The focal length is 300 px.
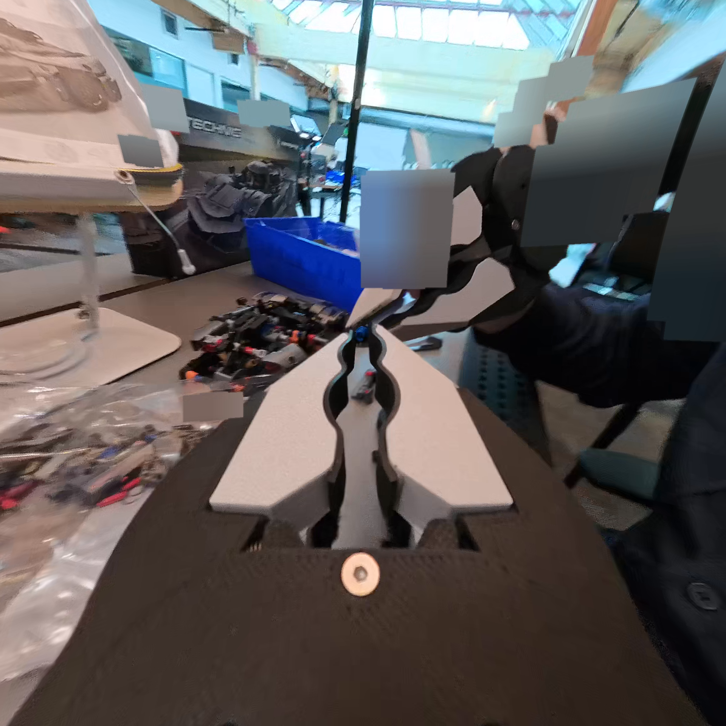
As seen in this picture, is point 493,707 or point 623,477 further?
point 623,477

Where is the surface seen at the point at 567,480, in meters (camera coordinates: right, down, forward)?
(0.531, 0.305, 0.792)

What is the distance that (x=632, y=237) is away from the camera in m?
1.942

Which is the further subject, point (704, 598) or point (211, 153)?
point (211, 153)

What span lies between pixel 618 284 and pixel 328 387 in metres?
2.773

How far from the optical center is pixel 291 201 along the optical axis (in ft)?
2.503

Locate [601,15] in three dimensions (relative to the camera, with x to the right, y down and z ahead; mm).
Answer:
(2093, -3049, 2674)

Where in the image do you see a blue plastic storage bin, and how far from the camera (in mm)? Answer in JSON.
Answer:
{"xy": [298, 255], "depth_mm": 526}

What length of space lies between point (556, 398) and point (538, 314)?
1700 millimetres

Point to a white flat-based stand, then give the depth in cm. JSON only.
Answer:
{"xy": [118, 345], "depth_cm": 34.9}

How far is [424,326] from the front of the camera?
158 millimetres

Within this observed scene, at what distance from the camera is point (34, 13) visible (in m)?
0.260

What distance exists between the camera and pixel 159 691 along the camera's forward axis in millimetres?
38

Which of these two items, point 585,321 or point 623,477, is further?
point 623,477

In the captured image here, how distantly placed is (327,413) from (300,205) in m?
2.740

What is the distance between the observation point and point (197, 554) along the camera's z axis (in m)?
0.055

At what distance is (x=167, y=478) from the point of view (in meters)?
0.069

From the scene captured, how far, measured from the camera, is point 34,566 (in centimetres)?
17.0

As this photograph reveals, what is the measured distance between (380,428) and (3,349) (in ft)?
1.253
